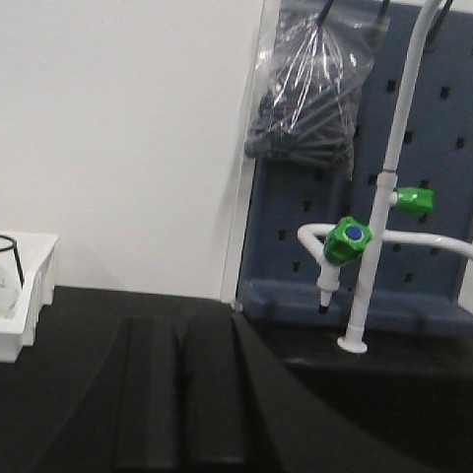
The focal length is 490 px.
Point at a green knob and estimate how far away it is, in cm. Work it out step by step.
Pixel: (345, 241)
Edge pixels: (332, 263), (358, 223)
Size in pixels = sqrt((358 - 332)^2 + (263 - 223)^2) = 48 px
True size ≈ 5.4 cm
Depth = focal length * true size / size in pixels = 490 * 5.4 / 48 = 55.1 cm
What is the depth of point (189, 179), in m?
0.84
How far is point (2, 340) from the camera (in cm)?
60.1
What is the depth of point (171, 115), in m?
0.81
